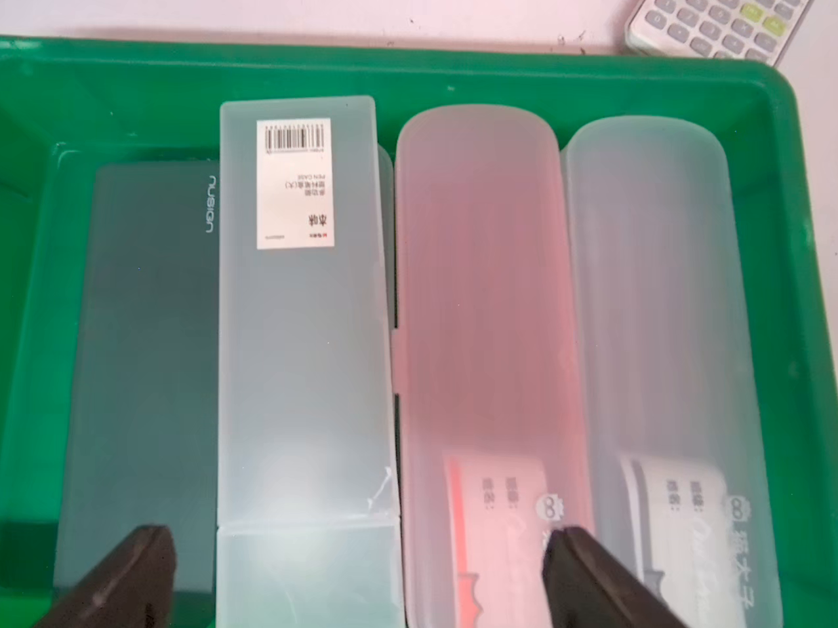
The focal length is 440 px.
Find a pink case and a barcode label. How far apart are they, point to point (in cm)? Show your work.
Pink case: pixel (488, 378), depth ≈ 18.7 cm
Barcode label: pixel (295, 154), depth ≈ 20.2 cm
Offset across the image ≈ 12.6 cm
Depth offset = 20.2 − 18.7 = 1.5 cm
Distance = √(offset across the image² + depth offset²) = √(12.6² + 1.5²) = 12.7 cm
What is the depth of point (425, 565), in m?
0.17
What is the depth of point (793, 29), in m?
0.26
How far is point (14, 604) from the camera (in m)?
0.20
